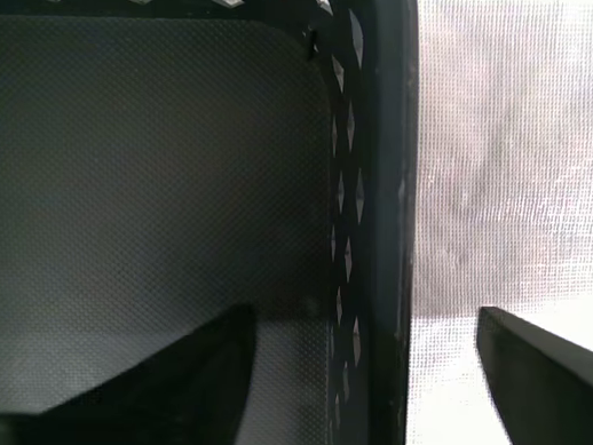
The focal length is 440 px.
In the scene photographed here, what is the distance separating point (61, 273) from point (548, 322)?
130 millimetres

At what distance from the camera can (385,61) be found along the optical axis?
56mm

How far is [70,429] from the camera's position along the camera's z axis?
0.136 feet

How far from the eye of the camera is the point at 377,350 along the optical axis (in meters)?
0.060

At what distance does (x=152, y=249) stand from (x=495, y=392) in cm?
8.8

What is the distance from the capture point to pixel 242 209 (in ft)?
0.373

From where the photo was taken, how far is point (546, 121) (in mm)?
110

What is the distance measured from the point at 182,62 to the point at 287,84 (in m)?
0.026

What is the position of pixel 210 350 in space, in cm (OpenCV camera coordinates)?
(-1.5, 2.2, 7.8)

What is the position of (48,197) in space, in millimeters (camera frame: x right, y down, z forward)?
(-62, -6, 115)

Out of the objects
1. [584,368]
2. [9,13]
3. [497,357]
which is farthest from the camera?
[9,13]

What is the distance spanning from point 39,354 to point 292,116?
0.090 metres

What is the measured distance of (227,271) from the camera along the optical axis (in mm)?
115

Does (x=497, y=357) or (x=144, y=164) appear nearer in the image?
(x=497, y=357)

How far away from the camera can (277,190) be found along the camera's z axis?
113 mm

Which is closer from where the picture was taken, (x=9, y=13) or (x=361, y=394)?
(x=361, y=394)

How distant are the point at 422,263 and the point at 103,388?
0.262ft

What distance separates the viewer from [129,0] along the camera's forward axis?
0.332ft

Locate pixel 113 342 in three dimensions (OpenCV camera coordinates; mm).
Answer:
(-48, 32, 118)

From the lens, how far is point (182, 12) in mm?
106

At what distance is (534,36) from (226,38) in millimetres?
76

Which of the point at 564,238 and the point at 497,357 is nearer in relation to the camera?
the point at 497,357

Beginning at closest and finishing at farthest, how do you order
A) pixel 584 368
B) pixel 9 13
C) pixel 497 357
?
pixel 584 368
pixel 497 357
pixel 9 13
